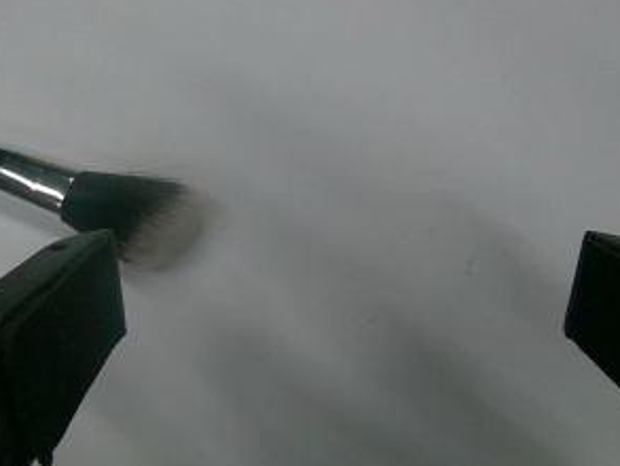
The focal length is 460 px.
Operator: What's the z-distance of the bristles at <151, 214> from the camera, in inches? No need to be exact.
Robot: About 5 inches.
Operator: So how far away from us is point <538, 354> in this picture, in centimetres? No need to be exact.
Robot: About 13 centimetres.
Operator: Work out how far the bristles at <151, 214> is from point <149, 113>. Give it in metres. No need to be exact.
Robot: About 0.05 metres.
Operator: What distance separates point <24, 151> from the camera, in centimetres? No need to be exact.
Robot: About 14 centimetres.
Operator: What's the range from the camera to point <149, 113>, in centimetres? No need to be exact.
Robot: About 15 centimetres.
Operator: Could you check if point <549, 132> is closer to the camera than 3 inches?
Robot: No.
